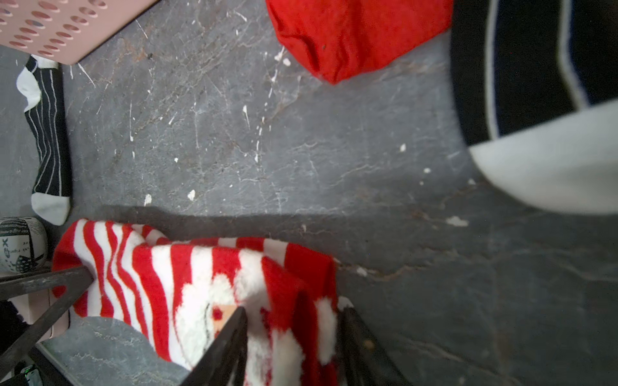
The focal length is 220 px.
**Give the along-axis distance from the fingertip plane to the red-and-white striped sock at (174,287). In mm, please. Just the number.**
19

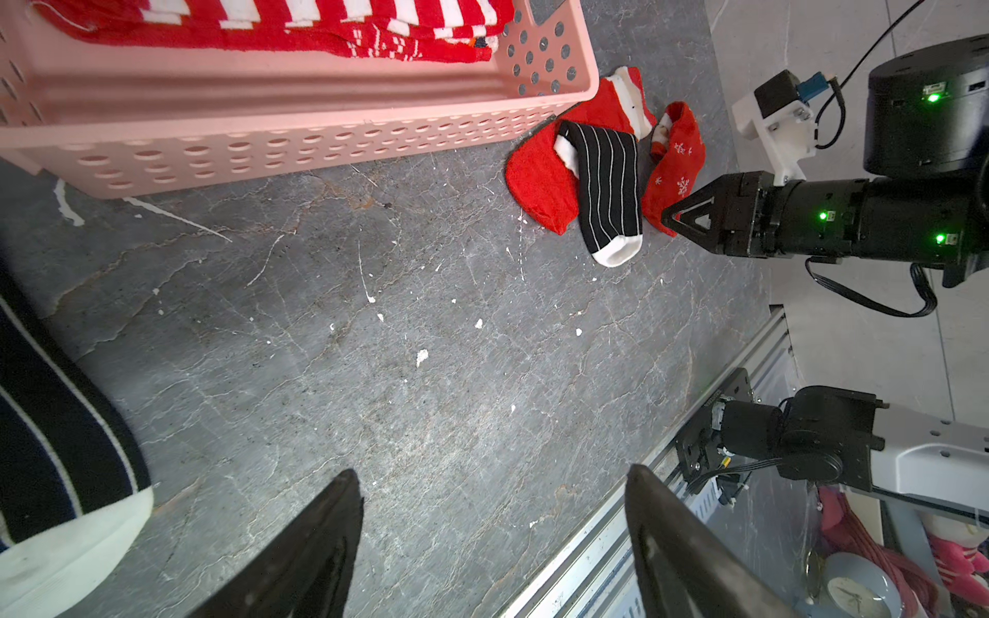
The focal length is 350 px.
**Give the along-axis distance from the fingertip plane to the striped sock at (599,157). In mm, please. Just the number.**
290

